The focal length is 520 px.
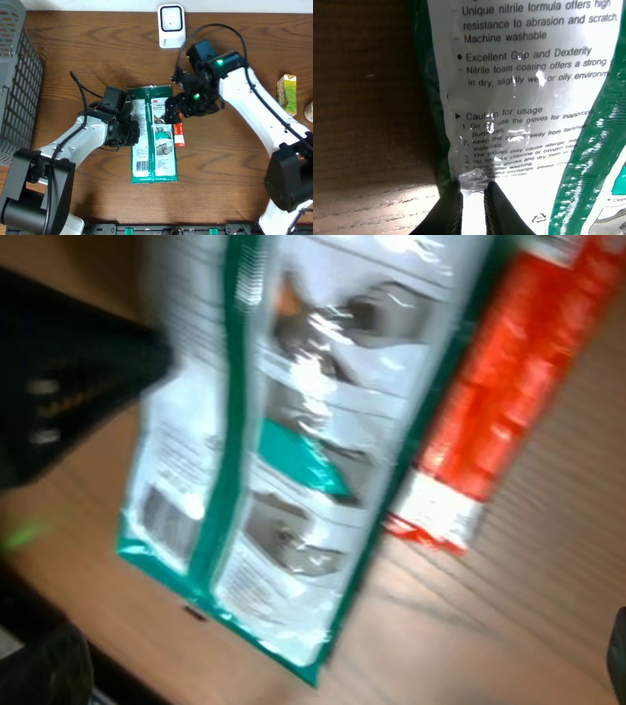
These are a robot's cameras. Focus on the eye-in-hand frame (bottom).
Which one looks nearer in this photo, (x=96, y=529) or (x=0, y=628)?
(x=96, y=529)

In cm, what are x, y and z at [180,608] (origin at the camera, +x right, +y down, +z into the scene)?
(-7.9, 8.3, 31.2)

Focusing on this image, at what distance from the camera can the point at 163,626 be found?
326 mm

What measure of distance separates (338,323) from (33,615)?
33.2cm

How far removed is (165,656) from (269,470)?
0.593 feet

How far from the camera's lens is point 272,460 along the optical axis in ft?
0.739

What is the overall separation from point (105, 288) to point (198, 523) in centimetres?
12.0

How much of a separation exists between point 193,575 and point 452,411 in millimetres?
170

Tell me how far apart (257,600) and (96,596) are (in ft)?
0.462

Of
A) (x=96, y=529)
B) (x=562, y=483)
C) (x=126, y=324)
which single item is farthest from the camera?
(x=96, y=529)

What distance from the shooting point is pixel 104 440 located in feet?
0.937

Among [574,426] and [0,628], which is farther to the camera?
[0,628]

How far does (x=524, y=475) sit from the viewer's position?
0.612 feet

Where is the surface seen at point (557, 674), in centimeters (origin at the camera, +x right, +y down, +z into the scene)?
(10.3, 8.6, 21.1)

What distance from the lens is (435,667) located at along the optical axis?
9.44 inches

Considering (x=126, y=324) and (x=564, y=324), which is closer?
(x=564, y=324)

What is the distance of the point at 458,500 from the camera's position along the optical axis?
0.661 ft

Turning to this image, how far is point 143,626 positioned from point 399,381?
0.244m

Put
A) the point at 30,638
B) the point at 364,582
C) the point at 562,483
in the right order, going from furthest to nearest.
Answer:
the point at 30,638
the point at 364,582
the point at 562,483

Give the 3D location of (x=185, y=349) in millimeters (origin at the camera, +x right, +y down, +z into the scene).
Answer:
(-56, -53, 231)

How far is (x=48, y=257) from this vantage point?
0.832ft

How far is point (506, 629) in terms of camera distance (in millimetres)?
214

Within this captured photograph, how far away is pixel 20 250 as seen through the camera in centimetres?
26.1
